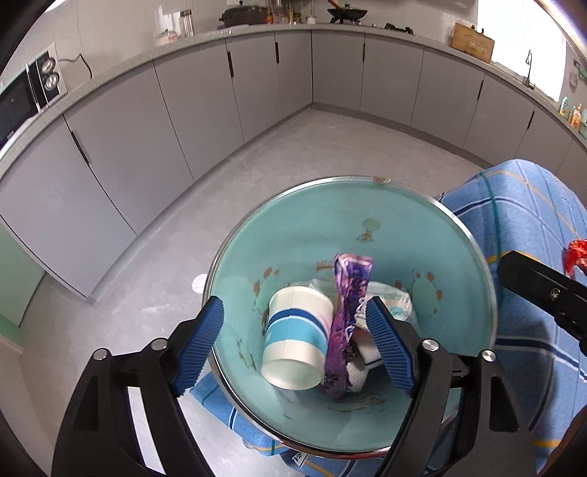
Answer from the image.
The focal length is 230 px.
Taking depth into account, the round teal trash bin seen at <367, 235> and the purple wrapper seen at <349, 316> are 9.3 cm apart.
Weighing the round teal trash bin seen at <367, 235> against the purple wrapper seen at <349, 316> for camera distance, the nearer is the purple wrapper.
In this image, the depth of pixel <352, 102> is roughly 147.3 cm.
The camera is separated from pixel <480, 253> by 14.1 cm.
